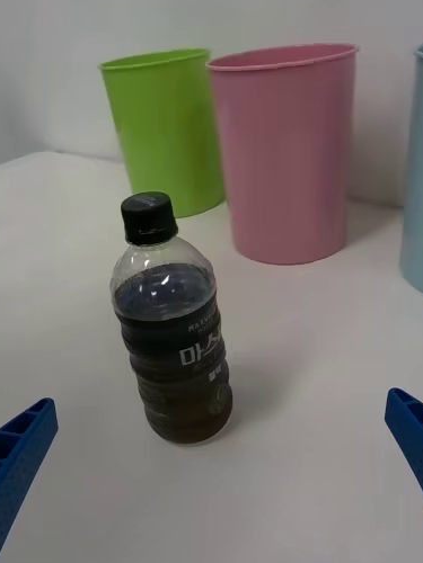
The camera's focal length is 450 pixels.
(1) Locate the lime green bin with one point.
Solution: (x=165, y=125)
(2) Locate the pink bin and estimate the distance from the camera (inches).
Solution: (x=283, y=150), 17.7 in
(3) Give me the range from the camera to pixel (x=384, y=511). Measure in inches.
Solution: 10.5
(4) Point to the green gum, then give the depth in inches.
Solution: Can't see any green gum.
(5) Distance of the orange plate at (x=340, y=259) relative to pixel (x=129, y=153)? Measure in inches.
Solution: Not visible.
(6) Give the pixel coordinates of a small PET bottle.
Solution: (x=172, y=334)
